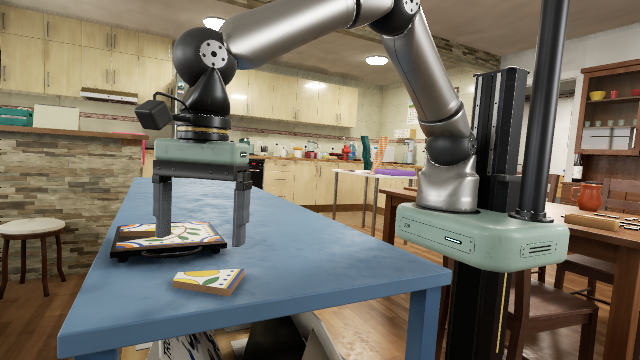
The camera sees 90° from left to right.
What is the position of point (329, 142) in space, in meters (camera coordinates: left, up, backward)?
(-0.178, 0.703, -6.043)

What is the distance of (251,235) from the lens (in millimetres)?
659

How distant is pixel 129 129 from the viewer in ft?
14.910

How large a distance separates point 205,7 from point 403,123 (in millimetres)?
3840

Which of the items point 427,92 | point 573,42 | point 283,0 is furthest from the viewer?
point 573,42

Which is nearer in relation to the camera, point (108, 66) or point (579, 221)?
point (579, 221)

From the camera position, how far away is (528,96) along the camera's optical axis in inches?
255.59

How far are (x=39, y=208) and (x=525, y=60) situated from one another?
5.127 m

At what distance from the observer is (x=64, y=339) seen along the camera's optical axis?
29.0 cm

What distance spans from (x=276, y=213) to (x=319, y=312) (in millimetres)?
1348

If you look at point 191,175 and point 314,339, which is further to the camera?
point 314,339

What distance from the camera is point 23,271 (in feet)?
7.030

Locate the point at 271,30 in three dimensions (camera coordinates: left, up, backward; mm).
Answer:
(63, 195, -420)

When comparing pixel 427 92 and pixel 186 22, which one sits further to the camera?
pixel 186 22

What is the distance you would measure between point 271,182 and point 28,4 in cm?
345.5

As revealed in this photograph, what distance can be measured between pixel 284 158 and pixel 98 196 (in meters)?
2.857

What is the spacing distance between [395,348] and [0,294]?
7.687 feet

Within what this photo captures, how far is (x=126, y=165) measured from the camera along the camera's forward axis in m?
2.437

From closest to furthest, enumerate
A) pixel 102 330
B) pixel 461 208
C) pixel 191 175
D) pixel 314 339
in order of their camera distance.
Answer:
pixel 102 330, pixel 191 175, pixel 314 339, pixel 461 208

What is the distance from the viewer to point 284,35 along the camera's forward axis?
0.434m

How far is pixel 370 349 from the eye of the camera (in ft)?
5.482

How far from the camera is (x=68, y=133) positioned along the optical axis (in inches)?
85.81

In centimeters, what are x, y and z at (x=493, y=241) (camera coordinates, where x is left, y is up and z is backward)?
(-33.2, -11.8, -61.7)
